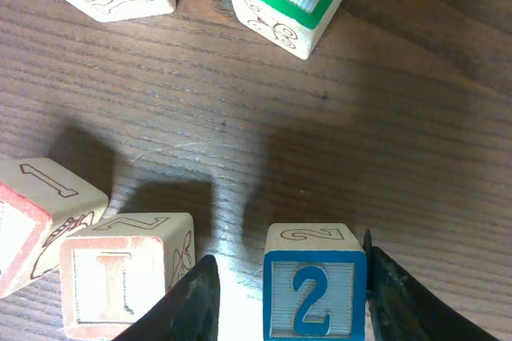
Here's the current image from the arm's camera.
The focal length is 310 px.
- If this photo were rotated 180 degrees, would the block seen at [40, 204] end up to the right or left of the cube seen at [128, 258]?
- right
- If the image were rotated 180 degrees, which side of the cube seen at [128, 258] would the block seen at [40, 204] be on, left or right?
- right
